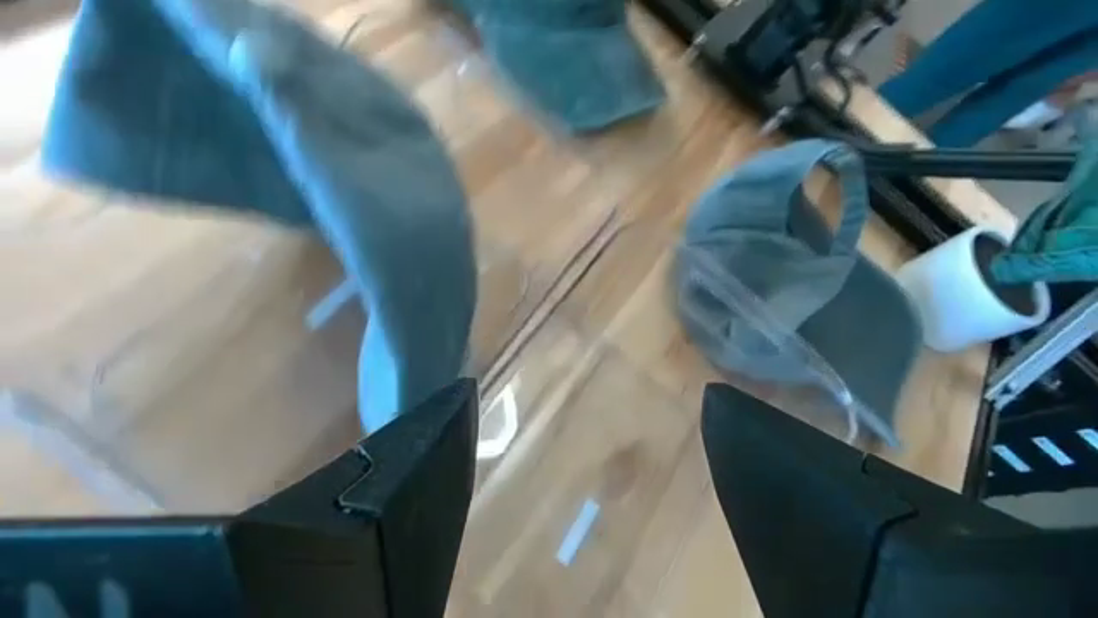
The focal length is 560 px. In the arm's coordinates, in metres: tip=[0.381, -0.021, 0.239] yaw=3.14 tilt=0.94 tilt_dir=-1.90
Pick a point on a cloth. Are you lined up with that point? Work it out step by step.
Cloth: at (218, 112)
Where the gripper would land, going straight down: (400, 547)
Gap right in the image: about -0.113 m
Gap up in the image: about 0.141 m
Image right, in the arm's axes = (cos(yaw), sin(yaw)) = (cos(3.14), sin(3.14)) = (-1.000, 0.002)
Image up, in the arm's axes = (-sin(yaw), cos(yaw)) = (-0.002, -1.000)
Move = gap right * image right + gap up * image up = -0.113 * (-1.000, 0.002) + 0.141 * (-0.002, -1.000) = (0.113, -0.141) m
Target = tip + move = (0.381, -0.021) + (0.113, -0.141) = (0.494, -0.162) m
Distance to move = sqrt(0.113^2 + (-0.141)^2) = 0.181 m
Lined up (within 0.02 m)? 0.181 >= 0.02, so no
